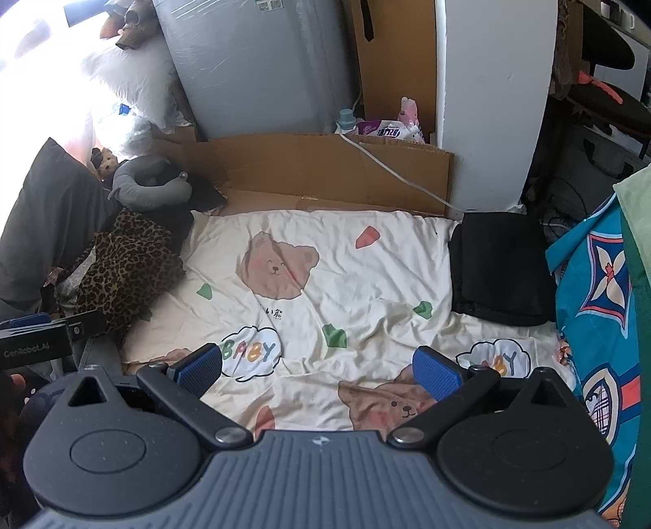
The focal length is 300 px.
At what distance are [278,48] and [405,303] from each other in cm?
68.5

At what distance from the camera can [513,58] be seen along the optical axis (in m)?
0.384

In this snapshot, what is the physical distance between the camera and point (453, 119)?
54.9 centimetres

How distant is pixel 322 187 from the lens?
859 millimetres

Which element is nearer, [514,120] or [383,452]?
[383,452]

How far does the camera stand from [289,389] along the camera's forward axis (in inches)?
21.88

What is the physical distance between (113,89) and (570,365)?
144.8 cm

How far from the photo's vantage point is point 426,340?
1.867ft

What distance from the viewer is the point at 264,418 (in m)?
0.530

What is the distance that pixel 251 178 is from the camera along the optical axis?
944mm

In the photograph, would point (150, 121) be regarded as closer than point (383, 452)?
No

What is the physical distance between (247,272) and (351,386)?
1.277 ft

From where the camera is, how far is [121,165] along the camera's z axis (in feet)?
2.677

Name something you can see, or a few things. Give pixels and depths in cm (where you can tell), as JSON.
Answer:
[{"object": "leopard-print garment", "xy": [126, 264], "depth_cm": 64.6}, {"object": "folded black garment", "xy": [500, 268], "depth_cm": 59.1}, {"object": "white cable", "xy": [392, 172]}, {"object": "blue patterned quilt", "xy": [598, 309]}, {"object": "cream bear-print bed sheet", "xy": [366, 285], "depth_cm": 68.3}]

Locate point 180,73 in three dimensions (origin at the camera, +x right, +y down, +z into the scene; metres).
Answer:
(-0.438, -0.617, 0.685)

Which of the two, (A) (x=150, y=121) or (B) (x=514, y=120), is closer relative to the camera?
(B) (x=514, y=120)

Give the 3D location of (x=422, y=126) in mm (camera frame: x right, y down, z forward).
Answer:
(328, -498, 880)

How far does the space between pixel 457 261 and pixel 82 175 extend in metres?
1.085
